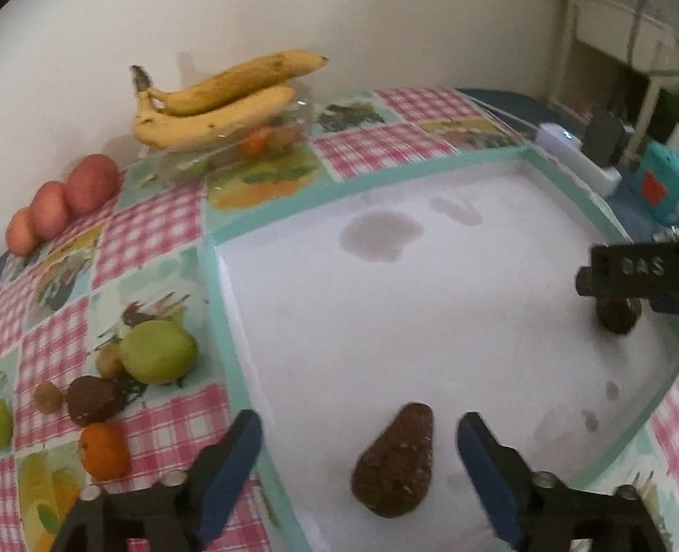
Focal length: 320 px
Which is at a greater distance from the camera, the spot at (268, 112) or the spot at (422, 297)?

the spot at (268, 112)

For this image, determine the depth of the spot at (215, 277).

approximately 6.9 inches

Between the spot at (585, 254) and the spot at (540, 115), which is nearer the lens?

the spot at (585, 254)

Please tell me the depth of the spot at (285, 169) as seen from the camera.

approximately 11.0 inches

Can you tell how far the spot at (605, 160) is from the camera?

approximately 9.3 inches

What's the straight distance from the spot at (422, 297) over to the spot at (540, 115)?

approximately 17.1 inches

